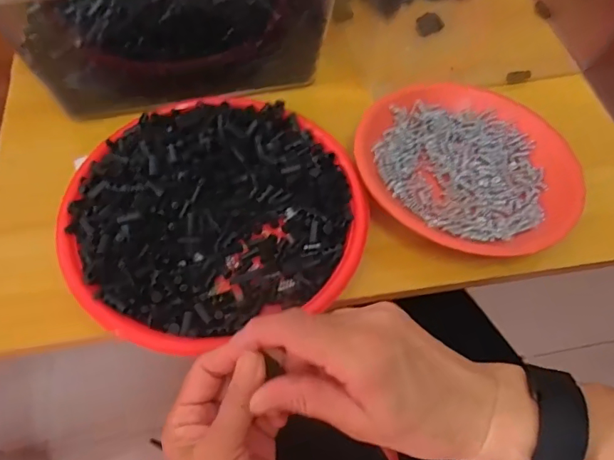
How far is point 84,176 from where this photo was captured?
0.412m

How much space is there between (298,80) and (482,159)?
19.9cm

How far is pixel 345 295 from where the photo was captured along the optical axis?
1.456 ft

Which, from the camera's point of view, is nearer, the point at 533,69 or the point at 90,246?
the point at 90,246

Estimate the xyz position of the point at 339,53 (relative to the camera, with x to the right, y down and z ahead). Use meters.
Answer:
(0.036, -0.196, 0.553)

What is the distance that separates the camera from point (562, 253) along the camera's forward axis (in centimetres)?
44.3

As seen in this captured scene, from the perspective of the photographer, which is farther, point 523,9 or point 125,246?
point 523,9

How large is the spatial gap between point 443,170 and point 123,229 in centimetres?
27.6

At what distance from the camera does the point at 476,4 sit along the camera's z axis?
567 millimetres

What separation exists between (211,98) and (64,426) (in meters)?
0.648

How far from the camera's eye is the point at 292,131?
0.448 m

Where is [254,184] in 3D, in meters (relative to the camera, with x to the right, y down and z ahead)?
(-0.044, -0.038, 0.420)

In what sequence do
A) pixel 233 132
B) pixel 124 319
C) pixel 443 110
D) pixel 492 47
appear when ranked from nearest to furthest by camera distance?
pixel 124 319
pixel 233 132
pixel 443 110
pixel 492 47

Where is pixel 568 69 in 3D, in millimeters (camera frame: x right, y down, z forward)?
(279, -172, 532)

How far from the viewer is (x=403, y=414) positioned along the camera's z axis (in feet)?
0.802

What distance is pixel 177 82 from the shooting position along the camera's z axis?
47.5 centimetres

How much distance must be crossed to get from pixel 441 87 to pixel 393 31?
0.378ft

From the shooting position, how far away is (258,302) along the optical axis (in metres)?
0.381

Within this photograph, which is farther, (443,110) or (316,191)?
(443,110)

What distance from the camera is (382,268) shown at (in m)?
0.462

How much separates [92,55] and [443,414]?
390 mm

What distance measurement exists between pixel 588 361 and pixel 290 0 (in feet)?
2.787

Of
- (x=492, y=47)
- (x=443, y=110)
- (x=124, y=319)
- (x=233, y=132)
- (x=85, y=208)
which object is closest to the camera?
(x=124, y=319)
